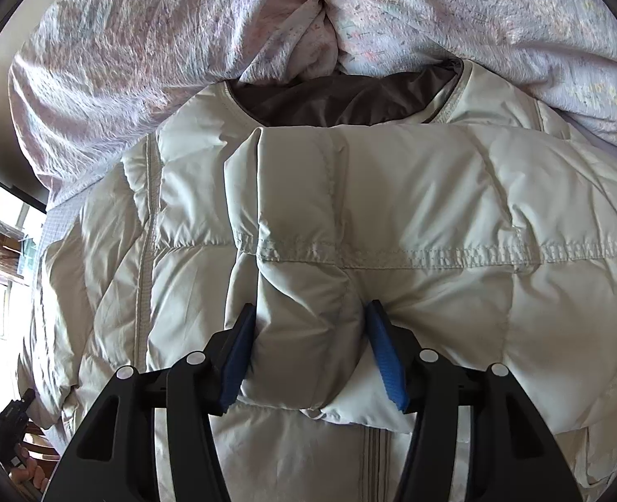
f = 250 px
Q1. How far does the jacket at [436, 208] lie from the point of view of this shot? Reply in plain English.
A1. Around 0.108 m.

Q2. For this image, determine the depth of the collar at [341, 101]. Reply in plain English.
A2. That's 0.165 m.

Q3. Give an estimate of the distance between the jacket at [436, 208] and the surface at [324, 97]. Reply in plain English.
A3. I get 0.125 m.

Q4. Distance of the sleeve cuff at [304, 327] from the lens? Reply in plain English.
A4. That's 0.096 m.

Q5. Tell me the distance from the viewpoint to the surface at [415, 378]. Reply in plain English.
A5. Its depth is about 0.068 m.

